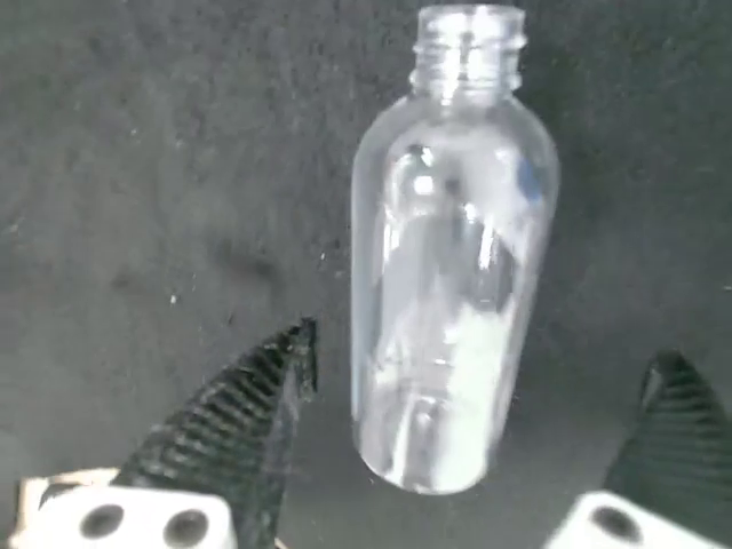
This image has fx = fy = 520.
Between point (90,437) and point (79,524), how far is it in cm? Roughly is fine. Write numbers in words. Fourteen centimetres.
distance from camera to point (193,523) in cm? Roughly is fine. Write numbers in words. Eight centimetres.
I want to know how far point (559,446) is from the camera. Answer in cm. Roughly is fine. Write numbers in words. Seventeen centimetres.
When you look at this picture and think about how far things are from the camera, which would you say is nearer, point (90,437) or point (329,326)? Point (329,326).
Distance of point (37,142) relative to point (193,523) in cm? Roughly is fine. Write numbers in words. Eleven centimetres.
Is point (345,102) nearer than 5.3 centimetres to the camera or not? Nope.
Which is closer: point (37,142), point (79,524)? Point (79,524).
